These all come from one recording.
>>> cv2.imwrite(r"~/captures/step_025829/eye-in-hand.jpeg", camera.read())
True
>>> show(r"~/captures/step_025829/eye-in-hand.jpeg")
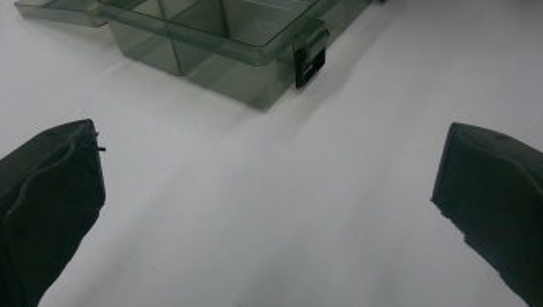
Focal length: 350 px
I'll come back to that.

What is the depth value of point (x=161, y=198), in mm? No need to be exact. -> ~162 millimetres
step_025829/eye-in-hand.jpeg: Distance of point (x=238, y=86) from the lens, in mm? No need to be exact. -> ~194 millimetres
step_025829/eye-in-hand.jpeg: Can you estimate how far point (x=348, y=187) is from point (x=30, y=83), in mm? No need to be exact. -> ~221 millimetres
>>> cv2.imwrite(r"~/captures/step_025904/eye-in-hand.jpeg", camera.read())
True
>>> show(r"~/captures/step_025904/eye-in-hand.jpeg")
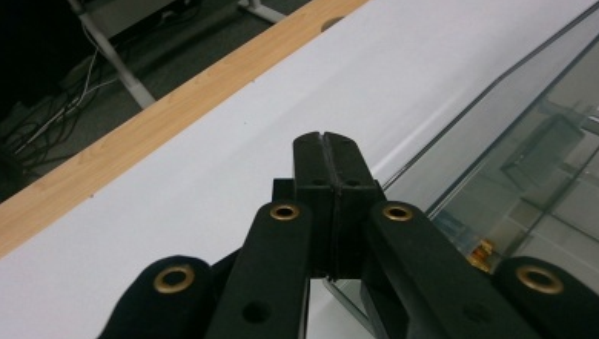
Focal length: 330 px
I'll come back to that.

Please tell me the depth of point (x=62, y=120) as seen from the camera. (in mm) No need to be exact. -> ~1525 millimetres
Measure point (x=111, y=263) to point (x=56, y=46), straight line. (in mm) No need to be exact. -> ~1821 millimetres
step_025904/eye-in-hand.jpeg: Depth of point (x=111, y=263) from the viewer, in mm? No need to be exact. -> ~267 millimetres
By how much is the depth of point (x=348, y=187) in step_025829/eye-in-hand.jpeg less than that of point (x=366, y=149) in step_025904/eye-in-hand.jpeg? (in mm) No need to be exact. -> 126 millimetres
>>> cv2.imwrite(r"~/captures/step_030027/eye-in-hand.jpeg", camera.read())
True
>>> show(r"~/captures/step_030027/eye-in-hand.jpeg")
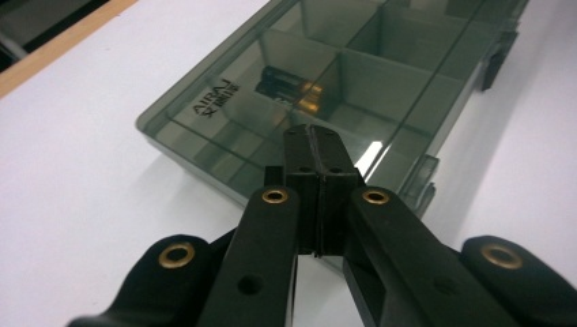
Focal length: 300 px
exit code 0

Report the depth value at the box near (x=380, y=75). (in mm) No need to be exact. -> ~160 millimetres
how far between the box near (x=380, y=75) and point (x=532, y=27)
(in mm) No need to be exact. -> ~141 millimetres
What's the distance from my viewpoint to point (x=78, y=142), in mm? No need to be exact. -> ~225 millimetres
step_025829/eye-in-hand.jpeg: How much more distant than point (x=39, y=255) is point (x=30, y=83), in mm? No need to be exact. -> ~164 millimetres
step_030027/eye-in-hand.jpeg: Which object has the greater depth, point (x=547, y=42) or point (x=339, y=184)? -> Point (x=547, y=42)
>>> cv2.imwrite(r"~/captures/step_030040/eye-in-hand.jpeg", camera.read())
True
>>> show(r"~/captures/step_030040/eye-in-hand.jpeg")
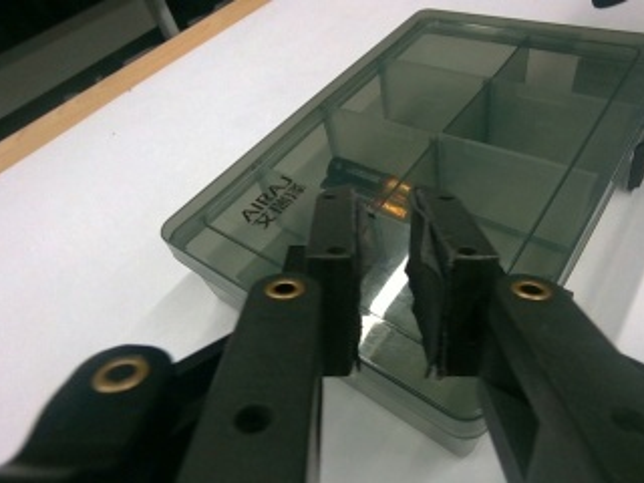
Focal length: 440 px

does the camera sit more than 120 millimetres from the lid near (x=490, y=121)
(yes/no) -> Yes
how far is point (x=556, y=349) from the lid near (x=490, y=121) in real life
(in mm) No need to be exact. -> ~172 millimetres
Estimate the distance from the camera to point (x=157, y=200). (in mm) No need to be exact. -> ~264 millimetres
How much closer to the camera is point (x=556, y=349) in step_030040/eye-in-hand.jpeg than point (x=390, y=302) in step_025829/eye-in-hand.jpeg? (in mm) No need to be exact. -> 67 millimetres
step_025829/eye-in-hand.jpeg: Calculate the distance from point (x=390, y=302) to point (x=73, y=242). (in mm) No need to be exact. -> ~106 millimetres
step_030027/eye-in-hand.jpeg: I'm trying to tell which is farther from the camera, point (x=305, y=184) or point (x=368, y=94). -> Point (x=368, y=94)
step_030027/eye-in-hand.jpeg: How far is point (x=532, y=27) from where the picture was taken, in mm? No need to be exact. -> ~208 millimetres
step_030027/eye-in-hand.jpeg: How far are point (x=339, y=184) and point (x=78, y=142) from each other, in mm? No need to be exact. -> ~226 millimetres
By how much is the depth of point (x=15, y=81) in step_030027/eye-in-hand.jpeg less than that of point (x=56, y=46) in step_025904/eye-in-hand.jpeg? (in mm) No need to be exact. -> 1283 millimetres
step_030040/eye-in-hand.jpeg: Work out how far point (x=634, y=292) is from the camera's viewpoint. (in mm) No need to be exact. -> ~159 millimetres
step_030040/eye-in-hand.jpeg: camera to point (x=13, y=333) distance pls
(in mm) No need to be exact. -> ~219 millimetres
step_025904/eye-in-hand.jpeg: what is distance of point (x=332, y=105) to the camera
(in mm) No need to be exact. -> ~328 millimetres
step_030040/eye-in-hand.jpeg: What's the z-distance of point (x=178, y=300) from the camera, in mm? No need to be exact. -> ~210 millimetres
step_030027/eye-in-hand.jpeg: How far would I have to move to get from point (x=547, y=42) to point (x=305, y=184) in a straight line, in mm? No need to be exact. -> ~221 millimetres
